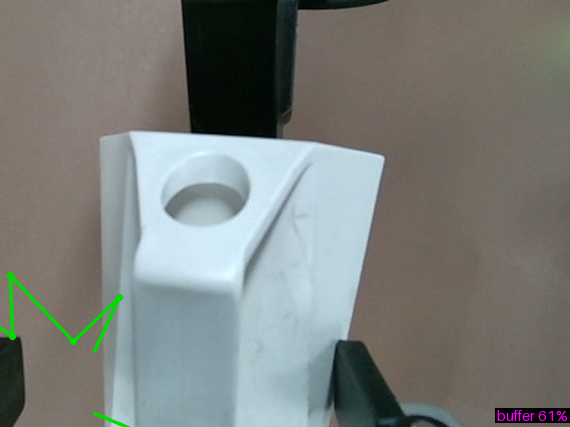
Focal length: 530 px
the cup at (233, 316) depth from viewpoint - 12 cm
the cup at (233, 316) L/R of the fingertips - Right
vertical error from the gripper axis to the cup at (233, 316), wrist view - 3 cm up
